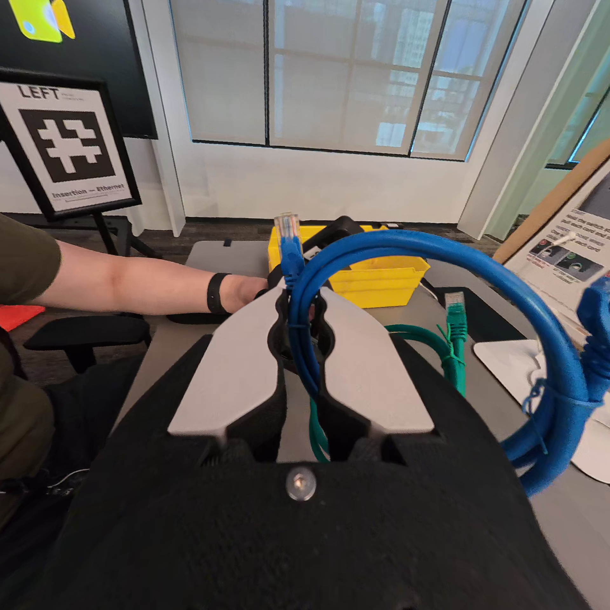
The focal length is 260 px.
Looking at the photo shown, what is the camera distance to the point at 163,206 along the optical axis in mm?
2443

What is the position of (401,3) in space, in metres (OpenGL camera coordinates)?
(0.803, 2.515, -2.131)

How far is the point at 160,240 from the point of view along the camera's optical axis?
236.4cm

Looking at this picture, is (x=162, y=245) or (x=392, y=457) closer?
(x=392, y=457)

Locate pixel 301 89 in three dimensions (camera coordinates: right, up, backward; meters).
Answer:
(-0.031, 1.979, -2.352)

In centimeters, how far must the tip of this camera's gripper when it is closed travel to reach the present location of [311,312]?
9.6

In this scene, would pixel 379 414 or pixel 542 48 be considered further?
pixel 542 48

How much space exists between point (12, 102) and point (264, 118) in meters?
2.314

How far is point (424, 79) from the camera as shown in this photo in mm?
2464

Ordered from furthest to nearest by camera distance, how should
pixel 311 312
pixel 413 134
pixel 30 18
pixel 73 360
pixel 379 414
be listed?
pixel 413 134
pixel 30 18
pixel 73 360
pixel 311 312
pixel 379 414

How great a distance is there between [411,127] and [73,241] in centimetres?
338.7

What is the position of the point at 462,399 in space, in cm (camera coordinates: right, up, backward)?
(4.4, -2.6, -7.2)

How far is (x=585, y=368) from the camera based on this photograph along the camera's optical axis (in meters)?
0.076

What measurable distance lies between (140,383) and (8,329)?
1.627m

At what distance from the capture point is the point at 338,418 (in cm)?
7.0

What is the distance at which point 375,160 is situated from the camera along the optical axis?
9.004 ft

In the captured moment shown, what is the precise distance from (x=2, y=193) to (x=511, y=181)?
493.8 cm

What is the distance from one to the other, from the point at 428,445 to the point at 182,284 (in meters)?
0.402

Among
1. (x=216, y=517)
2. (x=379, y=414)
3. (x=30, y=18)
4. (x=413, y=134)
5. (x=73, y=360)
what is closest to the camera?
(x=216, y=517)

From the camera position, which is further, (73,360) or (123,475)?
(73,360)

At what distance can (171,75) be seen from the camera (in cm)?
209.9

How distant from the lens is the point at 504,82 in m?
2.514

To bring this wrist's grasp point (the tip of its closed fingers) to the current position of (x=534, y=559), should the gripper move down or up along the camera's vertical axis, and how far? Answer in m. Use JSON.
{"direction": "down", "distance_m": 0.051}

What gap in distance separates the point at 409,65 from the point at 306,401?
325.4 centimetres

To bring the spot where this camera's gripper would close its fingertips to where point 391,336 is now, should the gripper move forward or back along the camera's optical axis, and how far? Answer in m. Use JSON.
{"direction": "back", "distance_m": 0.050}

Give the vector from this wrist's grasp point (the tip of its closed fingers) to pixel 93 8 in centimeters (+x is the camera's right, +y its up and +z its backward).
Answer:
(-75.3, 105.3, -76.9)

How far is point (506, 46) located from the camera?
7.920ft
